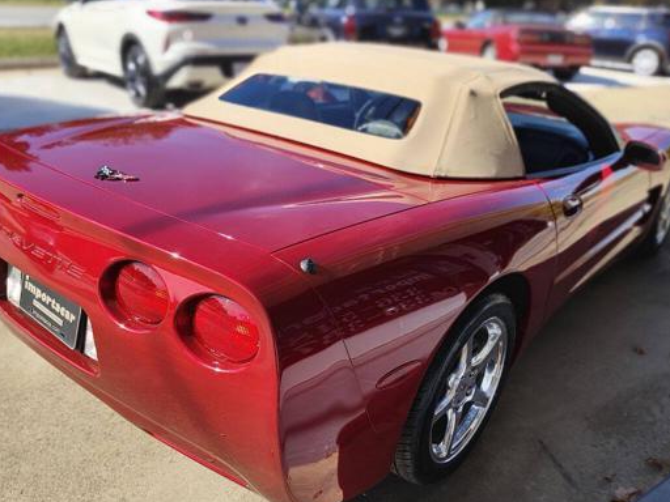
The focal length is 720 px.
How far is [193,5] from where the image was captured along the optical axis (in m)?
7.98

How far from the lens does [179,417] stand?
77.4 inches

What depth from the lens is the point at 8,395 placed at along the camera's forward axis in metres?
2.90

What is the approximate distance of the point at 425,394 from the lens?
223cm

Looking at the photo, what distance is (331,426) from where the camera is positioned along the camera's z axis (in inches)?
74.1

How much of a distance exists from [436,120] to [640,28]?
47.2ft

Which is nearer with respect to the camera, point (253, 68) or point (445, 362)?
point (445, 362)

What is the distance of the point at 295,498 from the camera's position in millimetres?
1894

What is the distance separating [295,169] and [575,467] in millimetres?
1559

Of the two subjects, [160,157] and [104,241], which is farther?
[160,157]

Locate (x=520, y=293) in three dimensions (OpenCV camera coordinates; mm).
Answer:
(719, 166, 2836)

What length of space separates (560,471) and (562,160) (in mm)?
1558

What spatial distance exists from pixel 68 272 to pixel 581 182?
2.22m

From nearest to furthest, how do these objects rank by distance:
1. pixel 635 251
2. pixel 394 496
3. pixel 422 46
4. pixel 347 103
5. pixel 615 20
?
pixel 394 496 → pixel 347 103 → pixel 635 251 → pixel 422 46 → pixel 615 20

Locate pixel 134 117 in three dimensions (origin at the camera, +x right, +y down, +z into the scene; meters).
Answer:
(-1.00, -0.67, 3.56)

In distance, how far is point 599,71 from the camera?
15.7m

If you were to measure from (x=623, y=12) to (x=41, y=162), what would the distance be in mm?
15893

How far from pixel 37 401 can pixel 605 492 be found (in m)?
2.22

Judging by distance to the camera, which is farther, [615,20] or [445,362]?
[615,20]

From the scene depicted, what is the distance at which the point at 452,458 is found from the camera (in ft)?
8.56

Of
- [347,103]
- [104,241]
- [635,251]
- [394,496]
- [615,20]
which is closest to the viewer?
[104,241]

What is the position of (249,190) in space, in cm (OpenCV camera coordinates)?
(-28, -20, 236)

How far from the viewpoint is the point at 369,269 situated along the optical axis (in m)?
2.00
